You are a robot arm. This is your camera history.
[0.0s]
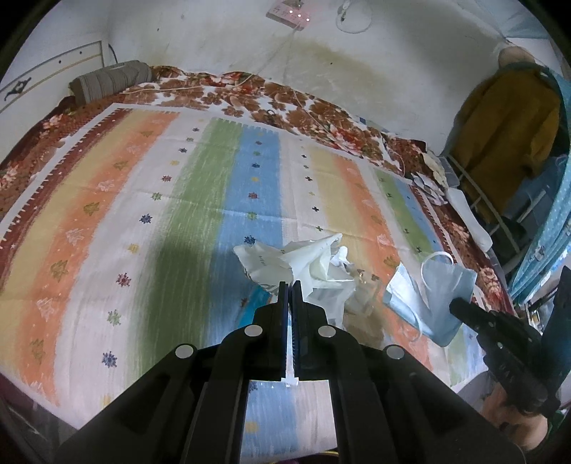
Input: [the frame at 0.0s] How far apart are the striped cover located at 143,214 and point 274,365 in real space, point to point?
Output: 37 centimetres or so.
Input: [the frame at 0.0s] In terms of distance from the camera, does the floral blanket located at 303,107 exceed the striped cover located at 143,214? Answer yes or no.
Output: Yes.
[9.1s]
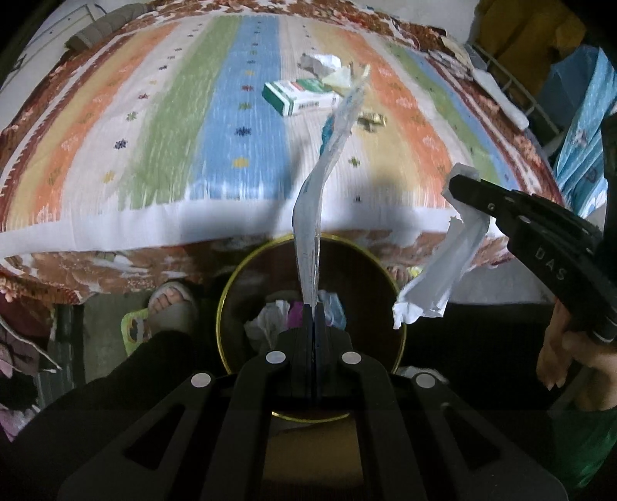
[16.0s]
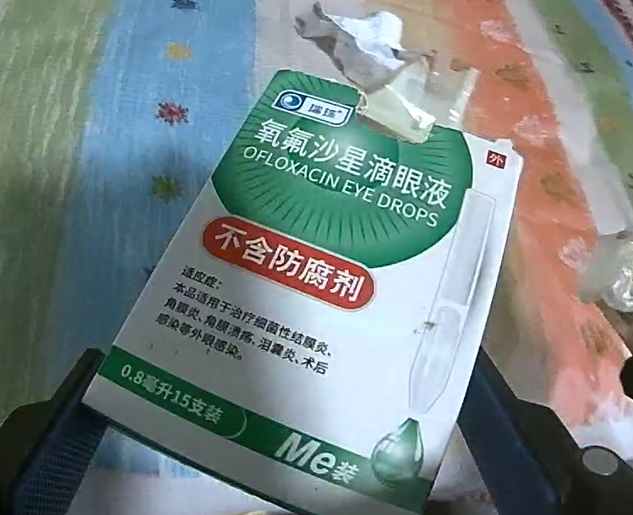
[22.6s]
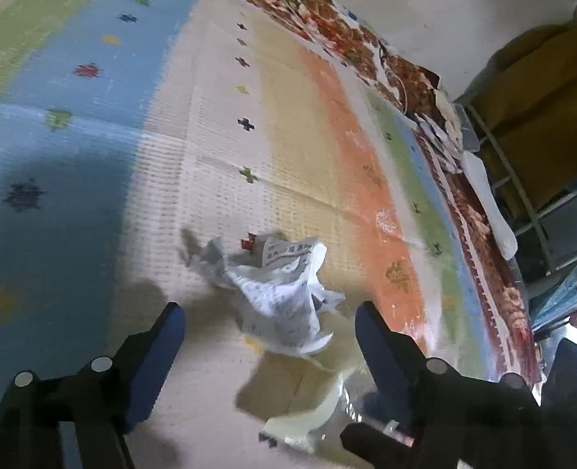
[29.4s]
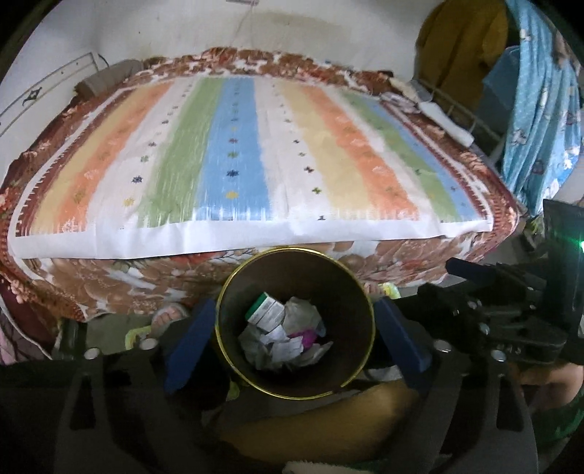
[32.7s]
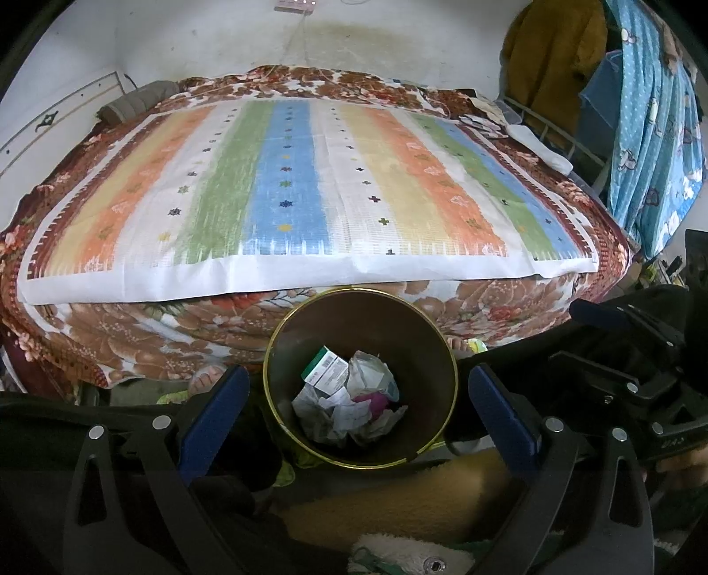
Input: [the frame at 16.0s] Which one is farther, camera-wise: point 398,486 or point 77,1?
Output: The more distant is point 77,1.
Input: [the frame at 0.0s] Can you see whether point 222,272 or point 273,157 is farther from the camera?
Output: point 273,157
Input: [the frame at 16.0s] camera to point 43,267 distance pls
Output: 26 centimetres, roughly.
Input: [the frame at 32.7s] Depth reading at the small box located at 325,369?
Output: About 46 centimetres.
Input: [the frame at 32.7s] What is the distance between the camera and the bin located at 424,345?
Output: The camera is 40 centimetres from the bin located at 424,345.
